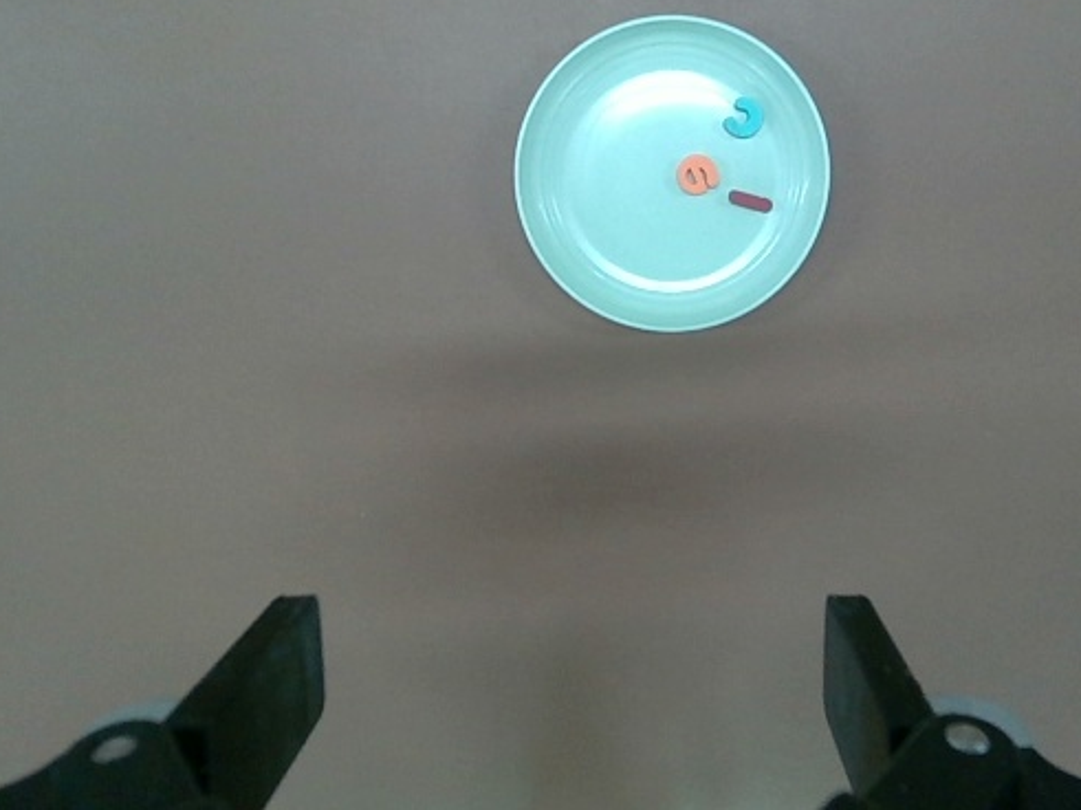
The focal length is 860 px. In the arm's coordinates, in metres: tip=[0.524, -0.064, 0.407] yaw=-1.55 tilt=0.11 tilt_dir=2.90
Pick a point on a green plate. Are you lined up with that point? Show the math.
Green plate: pixel (659, 258)
Going straight down, the gripper lands at: (632, 264)
Gap right in the picture ≈ 0.018 m
Gap up in the picture ≈ 0.004 m
Picture right, in the arm's axes = (cos(yaw), sin(yaw)) = (cos(-1.55), sin(-1.55)) = (0.021, -1.000)
Picture up, in the arm's axes = (-sin(yaw), cos(yaw)) = (1.000, 0.021)
Move = gap right × picture right + gap up × picture up = 0.018 × (0.021, -1.000) + 0.004 × (1.000, 0.021) = (0.004, -0.018) m
Target = tip + move = (0.524, -0.064) + (0.004, -0.018) = (0.528, -0.082) m
Distance to move = √(0.004² + (-0.018)²) = 0.018 m
Lined up (within 0.02 m)? 0.018 < 0.02, so yes
